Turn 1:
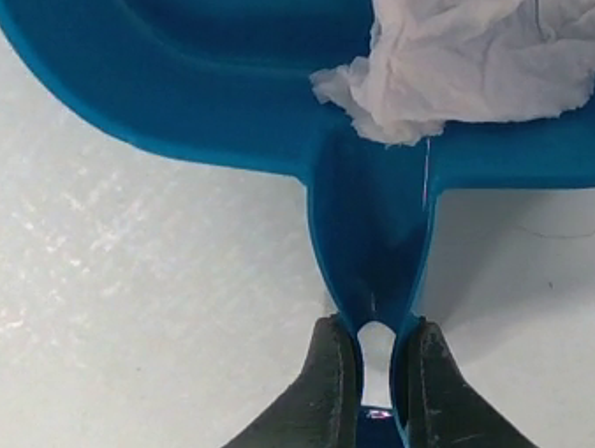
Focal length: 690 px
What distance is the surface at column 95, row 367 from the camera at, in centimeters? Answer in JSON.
{"answer_cm": 18.1}
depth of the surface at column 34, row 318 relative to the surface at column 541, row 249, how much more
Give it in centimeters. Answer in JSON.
{"answer_cm": 4.3}
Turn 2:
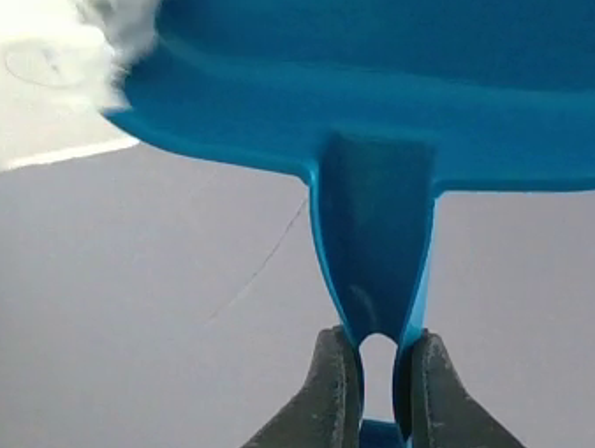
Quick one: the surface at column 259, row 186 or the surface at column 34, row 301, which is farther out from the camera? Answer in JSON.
{"answer": "surface at column 34, row 301"}
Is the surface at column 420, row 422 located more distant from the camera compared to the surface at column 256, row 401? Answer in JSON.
{"answer": false}
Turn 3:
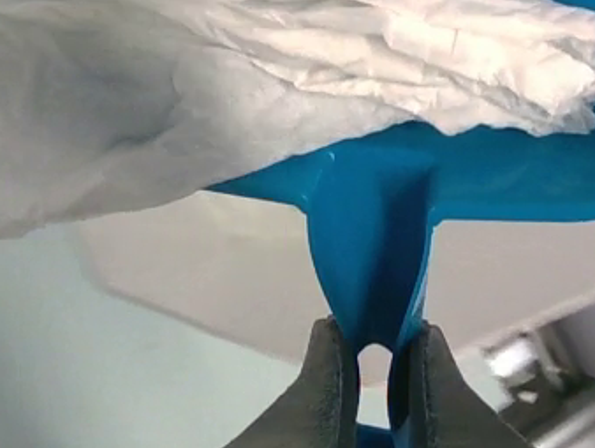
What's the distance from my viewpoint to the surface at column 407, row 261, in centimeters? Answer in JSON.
{"answer_cm": 13.1}
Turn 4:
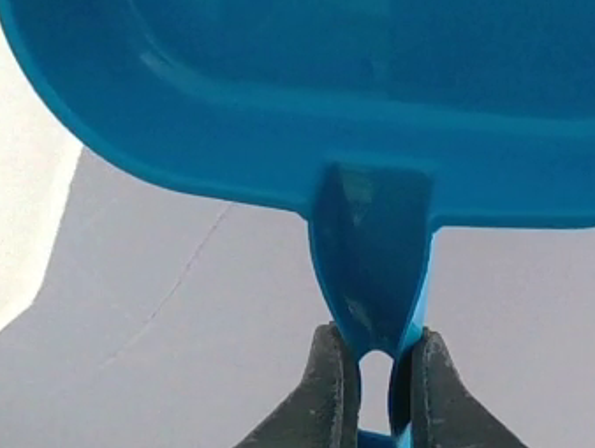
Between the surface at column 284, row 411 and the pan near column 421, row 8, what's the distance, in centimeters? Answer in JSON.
{"answer_cm": 7.8}
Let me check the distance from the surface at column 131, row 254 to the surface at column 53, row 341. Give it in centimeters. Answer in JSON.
{"answer_cm": 7.6}
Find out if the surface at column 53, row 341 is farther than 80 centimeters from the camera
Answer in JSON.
{"answer": false}
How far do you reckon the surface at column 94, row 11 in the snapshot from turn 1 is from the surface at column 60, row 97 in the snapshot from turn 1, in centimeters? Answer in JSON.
{"answer_cm": 1.8}
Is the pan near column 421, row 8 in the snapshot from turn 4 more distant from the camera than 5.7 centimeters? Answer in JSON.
{"answer": true}
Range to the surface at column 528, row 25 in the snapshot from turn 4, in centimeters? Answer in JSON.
{"answer_cm": 12.8}
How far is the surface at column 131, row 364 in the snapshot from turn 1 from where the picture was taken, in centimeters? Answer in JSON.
{"answer_cm": 17.7}
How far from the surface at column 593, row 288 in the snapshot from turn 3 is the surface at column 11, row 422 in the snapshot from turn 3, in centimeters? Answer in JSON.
{"answer_cm": 41.1}
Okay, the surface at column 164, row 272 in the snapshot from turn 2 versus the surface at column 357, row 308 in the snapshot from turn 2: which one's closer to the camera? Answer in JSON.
{"answer": "surface at column 357, row 308 in the snapshot from turn 2"}
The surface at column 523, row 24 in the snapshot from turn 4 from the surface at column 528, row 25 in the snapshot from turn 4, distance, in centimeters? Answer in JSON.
{"answer_cm": 0.1}
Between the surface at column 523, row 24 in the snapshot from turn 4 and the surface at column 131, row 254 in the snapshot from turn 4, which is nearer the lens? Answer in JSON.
{"answer": "surface at column 523, row 24 in the snapshot from turn 4"}
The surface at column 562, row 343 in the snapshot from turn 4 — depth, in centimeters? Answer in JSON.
{"answer_cm": 28.2}
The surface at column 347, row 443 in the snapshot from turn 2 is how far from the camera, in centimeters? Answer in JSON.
{"answer_cm": 8.4}
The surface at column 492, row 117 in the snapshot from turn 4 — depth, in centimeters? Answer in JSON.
{"answer_cm": 13.5}
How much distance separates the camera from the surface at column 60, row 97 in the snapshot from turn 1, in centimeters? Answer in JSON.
{"answer_cm": 11.3}
